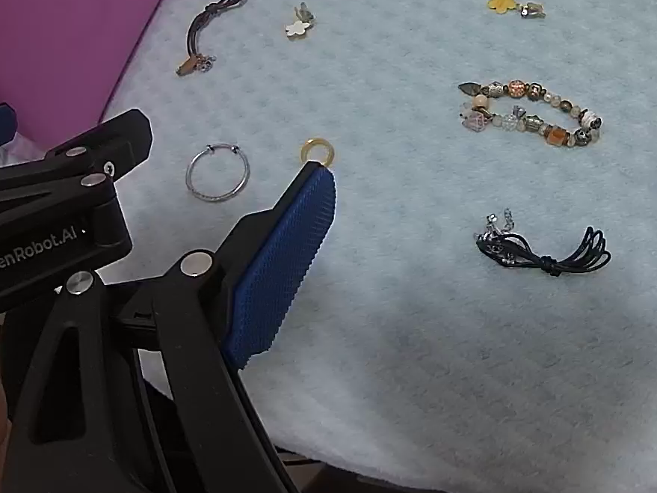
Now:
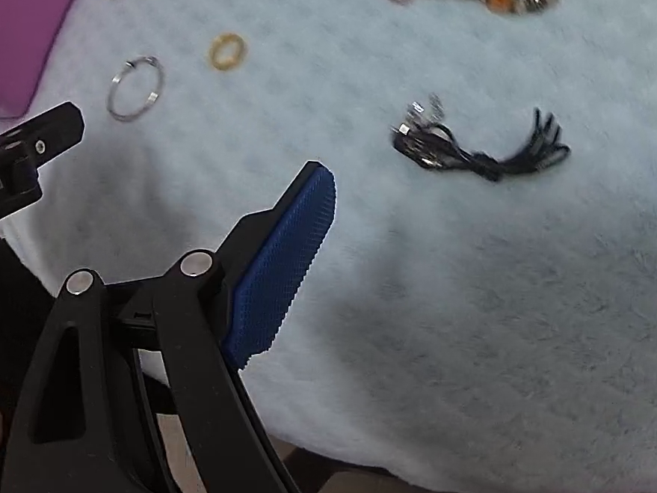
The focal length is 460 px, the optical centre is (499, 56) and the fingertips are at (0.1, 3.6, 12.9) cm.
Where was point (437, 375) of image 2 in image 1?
[510, 414]
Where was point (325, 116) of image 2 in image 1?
[416, 221]
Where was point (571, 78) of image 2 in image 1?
[608, 201]
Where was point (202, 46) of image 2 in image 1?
[289, 144]
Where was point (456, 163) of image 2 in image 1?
[527, 262]
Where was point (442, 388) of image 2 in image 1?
[514, 423]
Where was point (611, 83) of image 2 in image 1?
[637, 204]
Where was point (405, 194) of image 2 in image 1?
[486, 284]
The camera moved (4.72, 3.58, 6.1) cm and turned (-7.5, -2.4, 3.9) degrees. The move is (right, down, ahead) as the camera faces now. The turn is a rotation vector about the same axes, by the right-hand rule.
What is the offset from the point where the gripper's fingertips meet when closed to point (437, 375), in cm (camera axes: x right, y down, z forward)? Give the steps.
Same point in image 1: (510, 414)
Lens distortion: too large to triangulate
Estimated depth ≈ 13.9 cm
Right of the camera ≈ -2.3 cm
Down from the camera ≈ 11.8 cm
Offset = (right, down, depth) - fingertips = (-2.3, 11.8, 13.9) - (0.1, 3.6, 12.9) = (-2.4, 8.2, 1.0) cm
Between the fingers? no
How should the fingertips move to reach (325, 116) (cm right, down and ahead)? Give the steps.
Same point in image 1: (416, 221)
Lens distortion: small
Corrected for the turn = (416, 221) rotated by (7.5, 2.4, -3.9) degrees = (447, 159)
Disparity in x = 447 - 325 = 122 px
Pixels from centre = 447 - 499 = -52 px
Depth = (focal length · move right - pixels from centre · move ahead) / disparity = (460 · 4.72 - (-52) · 6.1) / 122 = (2171.2 - (-317.2)) / 122 = 2488.4 / 122 = 20.4 cm
Right of the camera ≈ -8.2 cm
Down from the camera ≈ 2.8 cm
Offset = (right, down, depth) - fingertips = (-8.2, 2.8, 20.4) - (0.1, 3.6, 12.9) = (-8.3, -0.8, 7.5) cm
Between the fingers? no
